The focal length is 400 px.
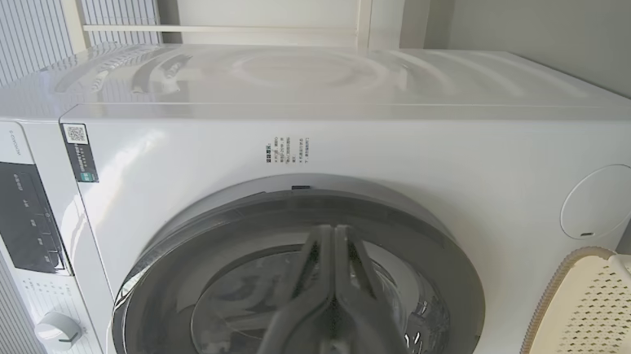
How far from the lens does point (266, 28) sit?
1.092 meters

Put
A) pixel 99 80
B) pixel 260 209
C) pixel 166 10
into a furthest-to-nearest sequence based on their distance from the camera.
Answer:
pixel 166 10 → pixel 99 80 → pixel 260 209

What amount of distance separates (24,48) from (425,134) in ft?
3.988

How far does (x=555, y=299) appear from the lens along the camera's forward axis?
0.486 metres

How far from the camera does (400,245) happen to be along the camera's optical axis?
0.405 meters

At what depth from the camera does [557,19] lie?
65.2cm

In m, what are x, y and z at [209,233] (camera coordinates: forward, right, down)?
(0.391, -0.103, 0.054)

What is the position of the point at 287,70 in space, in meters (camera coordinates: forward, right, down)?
(0.553, -0.040, -0.147)

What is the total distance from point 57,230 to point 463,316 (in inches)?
18.37

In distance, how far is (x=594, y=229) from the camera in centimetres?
46.7

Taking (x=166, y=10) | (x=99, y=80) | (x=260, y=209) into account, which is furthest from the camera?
(x=166, y=10)

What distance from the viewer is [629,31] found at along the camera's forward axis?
510mm

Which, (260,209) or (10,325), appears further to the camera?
(10,325)

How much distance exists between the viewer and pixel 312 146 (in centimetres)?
40.1

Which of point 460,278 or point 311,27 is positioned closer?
point 460,278

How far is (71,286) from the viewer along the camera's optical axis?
0.488 m

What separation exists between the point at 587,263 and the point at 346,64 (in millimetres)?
398

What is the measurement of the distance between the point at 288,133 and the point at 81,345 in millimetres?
421

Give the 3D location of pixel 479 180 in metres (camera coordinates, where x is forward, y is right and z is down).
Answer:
(0.428, 0.174, 0.004)

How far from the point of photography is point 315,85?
1.596 feet

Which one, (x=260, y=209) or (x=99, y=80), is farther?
(x=99, y=80)

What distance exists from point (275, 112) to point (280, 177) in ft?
0.214

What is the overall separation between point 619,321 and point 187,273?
0.519 meters
